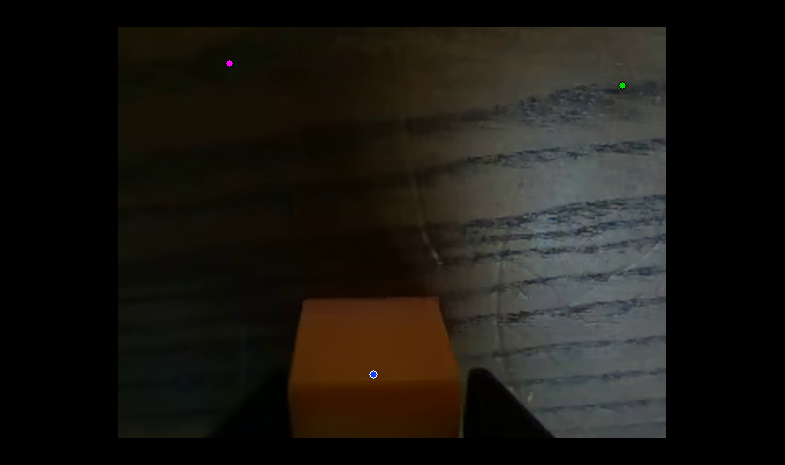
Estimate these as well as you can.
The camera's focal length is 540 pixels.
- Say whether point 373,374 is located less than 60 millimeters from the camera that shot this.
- no
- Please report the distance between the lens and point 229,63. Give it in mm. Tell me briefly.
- Roughly 86 millimeters from the viewpoint.
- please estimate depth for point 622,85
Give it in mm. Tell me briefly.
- Approximately 92 millimeters.
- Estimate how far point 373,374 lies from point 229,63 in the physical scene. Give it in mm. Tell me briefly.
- About 55 millimeters apart.
